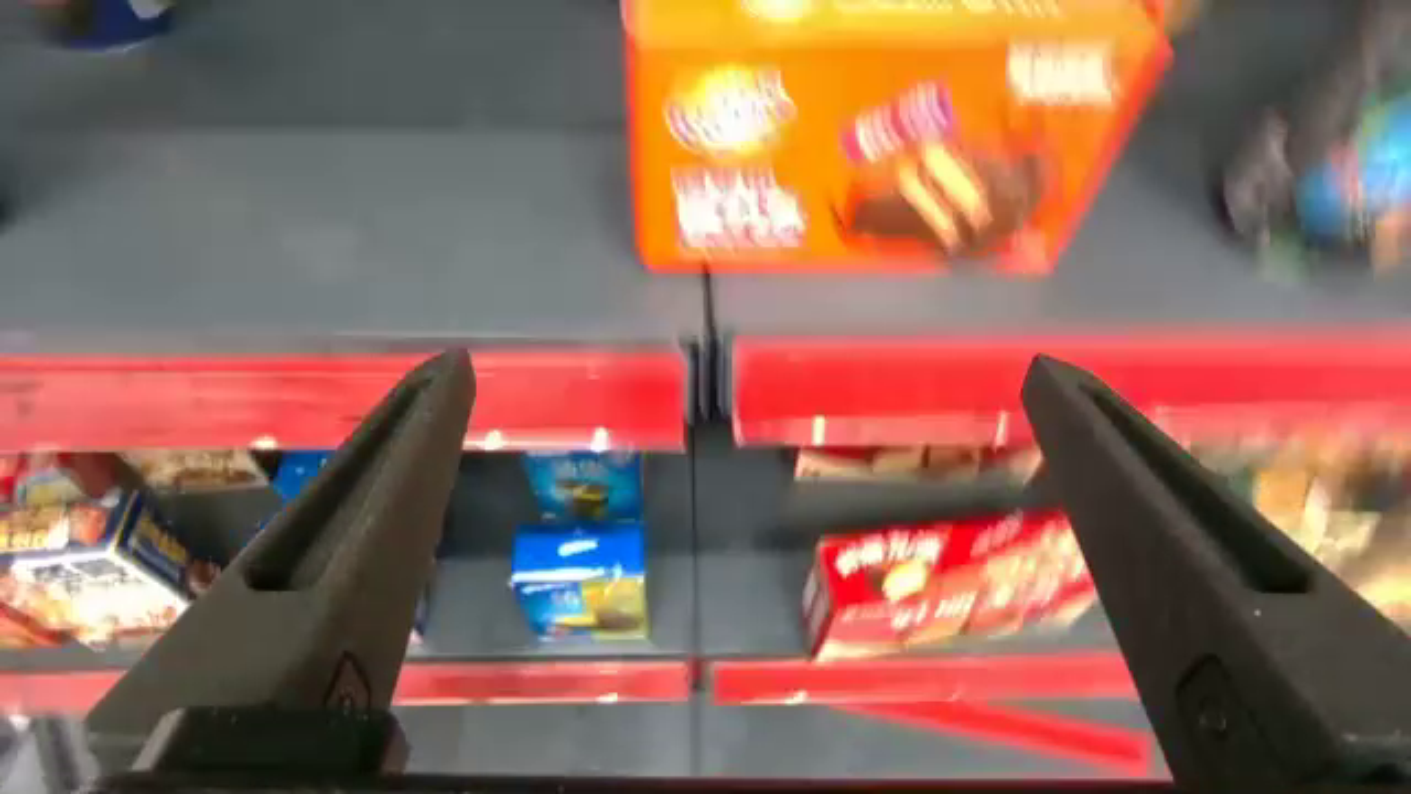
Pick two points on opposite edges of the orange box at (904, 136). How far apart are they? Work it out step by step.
Physical span ≈ 19.0 cm
Edges: (631, 136), (1123, 136)
Span in the image = 1123 - 631 = 492 px
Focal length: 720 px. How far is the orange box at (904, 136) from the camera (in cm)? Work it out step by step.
Distance = focal length × physical span / span in the image = 720 × 19.0 / 492 = 27.8 cm
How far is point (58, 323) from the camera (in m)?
0.287
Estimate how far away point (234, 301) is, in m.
0.301
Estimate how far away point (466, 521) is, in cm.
65.8
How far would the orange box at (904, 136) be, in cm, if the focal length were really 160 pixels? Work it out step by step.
Distance = focal length × physical span / span in the image = 160 × 19.0 / 492 = 6.2 cm
